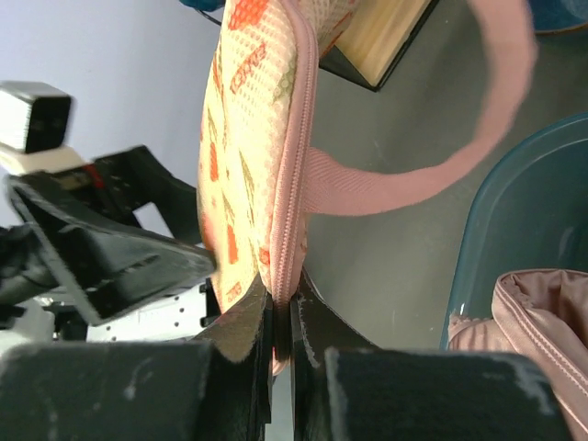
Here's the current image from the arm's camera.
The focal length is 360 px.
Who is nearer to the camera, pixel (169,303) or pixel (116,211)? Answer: The closer one is pixel (116,211).
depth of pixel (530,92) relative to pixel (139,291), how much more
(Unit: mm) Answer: 82 millimeters more distance.
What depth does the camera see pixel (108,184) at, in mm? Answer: Pixel (108,184) sits about 271 millimeters away.
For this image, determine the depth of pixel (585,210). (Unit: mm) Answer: The depth is 253 millimeters.
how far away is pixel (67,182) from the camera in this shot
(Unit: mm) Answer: It's roughly 243 millimeters from the lens.
